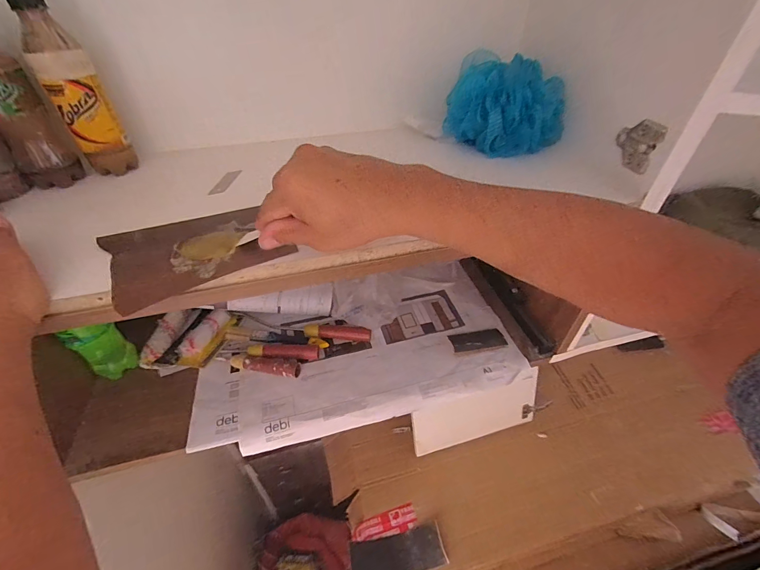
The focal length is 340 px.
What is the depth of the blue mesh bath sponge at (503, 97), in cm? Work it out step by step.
Endpoints: (445, 104), (565, 104)
True span ≈ 17.1 cm
Apparent span = 565 - 445 = 120 px
Depth = focal length · true span / apparent span = 340 · 17.1 / 120 = 48.5 cm
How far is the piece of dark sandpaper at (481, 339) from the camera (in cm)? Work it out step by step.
Endpoints: (451, 344), (504, 336)
True span ≈ 9.6 cm
Apparent span = √((504 - 451)² + (344 - 336)²) = 54 px
Depth = focal length · true span / apparent span = 340 · 9.6 / 54 = 60.4 cm
